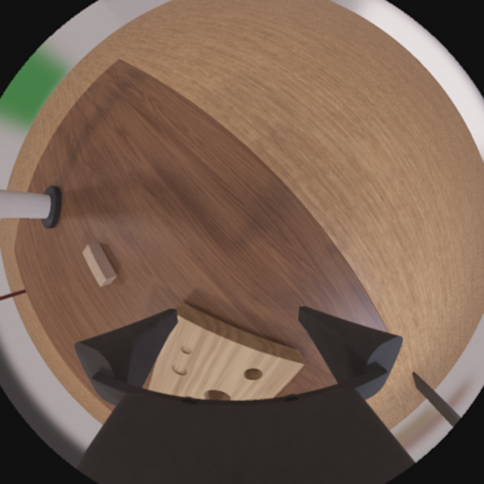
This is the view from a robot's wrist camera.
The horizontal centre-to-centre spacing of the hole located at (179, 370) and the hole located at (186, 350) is 4.3 cm.
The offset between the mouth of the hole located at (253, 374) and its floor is 1.8 cm.
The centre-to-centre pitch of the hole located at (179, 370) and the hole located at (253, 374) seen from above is 9.6 cm.
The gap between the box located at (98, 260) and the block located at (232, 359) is 10.7 cm.
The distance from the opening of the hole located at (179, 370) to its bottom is 0.4 cm.
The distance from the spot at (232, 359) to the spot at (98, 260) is 22.0 cm.
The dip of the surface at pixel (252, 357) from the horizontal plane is 0°.
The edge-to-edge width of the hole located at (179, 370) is 2.2 cm.
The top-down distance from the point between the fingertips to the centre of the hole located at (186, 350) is 9.5 cm.
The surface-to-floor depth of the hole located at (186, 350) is 0.3 cm.
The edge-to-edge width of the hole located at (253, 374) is 2.4 cm.
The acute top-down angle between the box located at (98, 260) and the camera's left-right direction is 52°.
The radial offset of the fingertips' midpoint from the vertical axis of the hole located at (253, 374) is 10.5 cm.
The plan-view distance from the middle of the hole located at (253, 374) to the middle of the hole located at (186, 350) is 8.7 cm.
